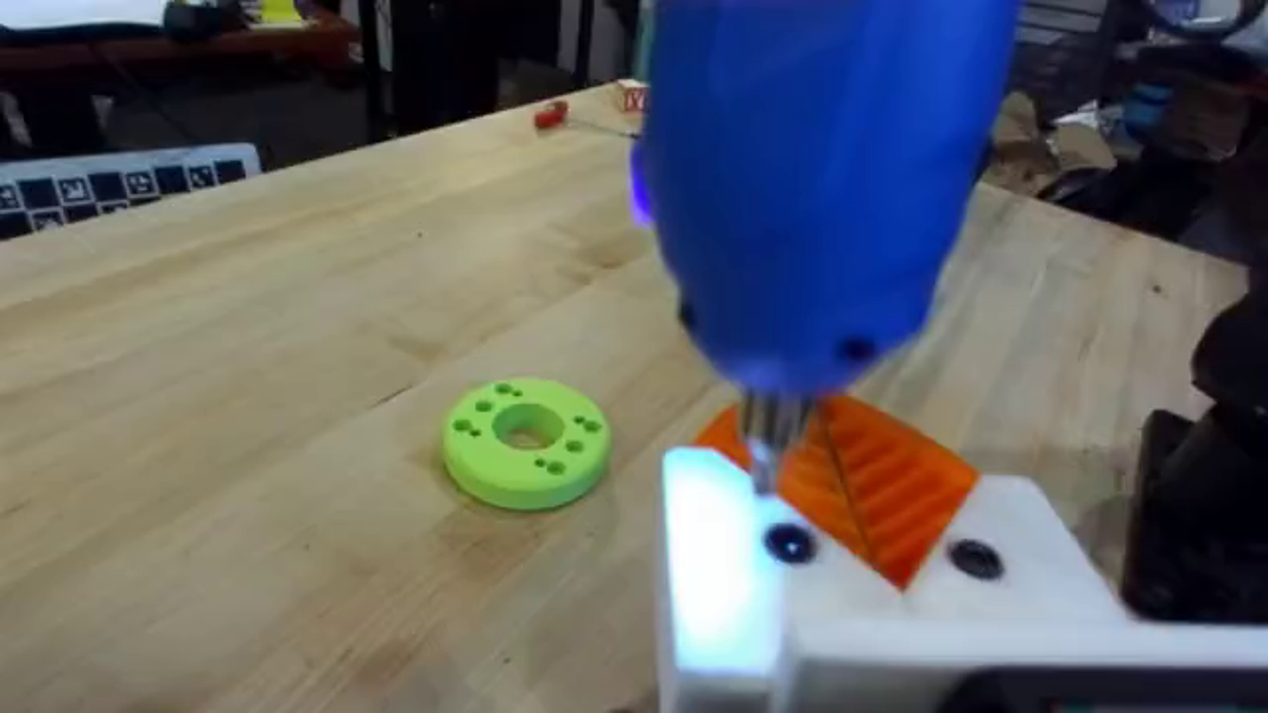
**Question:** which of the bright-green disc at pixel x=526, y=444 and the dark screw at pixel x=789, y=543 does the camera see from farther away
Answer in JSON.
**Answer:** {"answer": "bright-green disc"}

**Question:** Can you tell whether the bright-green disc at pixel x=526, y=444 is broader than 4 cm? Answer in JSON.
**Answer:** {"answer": true}

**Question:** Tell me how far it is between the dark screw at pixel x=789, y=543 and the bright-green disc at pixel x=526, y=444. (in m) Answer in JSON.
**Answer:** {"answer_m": 0.292}

